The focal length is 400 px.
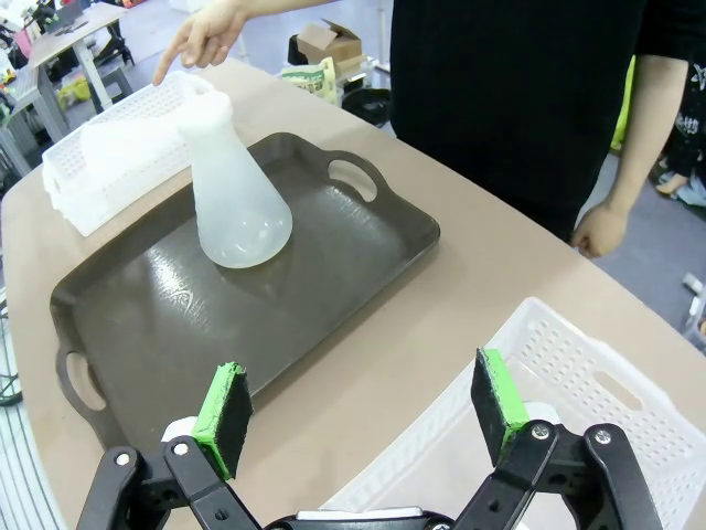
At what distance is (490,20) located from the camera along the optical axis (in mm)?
365

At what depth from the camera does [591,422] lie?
29.3 cm

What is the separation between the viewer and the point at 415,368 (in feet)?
1.133

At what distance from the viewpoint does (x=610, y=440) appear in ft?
0.259

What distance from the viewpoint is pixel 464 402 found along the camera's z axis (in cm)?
30.9

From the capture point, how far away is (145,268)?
1.407 ft

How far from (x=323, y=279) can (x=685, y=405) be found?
40.3 cm

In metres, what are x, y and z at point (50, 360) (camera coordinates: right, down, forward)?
(-0.358, 0.103, 0.368)

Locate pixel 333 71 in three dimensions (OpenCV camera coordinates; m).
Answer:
(-0.104, -1.043, 1.889)

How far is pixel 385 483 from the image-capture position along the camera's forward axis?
0.892ft

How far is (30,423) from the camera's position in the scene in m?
0.321

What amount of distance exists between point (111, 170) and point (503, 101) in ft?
1.641

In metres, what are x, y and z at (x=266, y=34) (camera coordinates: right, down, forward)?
(-0.821, -2.241, 3.242)

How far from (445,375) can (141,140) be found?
52.2 centimetres

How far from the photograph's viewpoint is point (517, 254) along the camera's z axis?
0.409 m

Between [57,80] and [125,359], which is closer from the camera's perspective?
[125,359]

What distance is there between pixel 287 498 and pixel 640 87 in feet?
1.983

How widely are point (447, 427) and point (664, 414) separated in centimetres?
18.1

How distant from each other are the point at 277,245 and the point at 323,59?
196.1cm

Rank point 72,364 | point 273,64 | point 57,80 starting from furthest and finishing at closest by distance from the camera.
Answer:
point 57,80, point 273,64, point 72,364

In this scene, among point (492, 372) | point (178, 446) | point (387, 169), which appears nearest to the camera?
point (178, 446)

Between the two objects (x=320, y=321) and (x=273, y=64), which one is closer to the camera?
(x=320, y=321)

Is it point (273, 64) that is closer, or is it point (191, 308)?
point (191, 308)
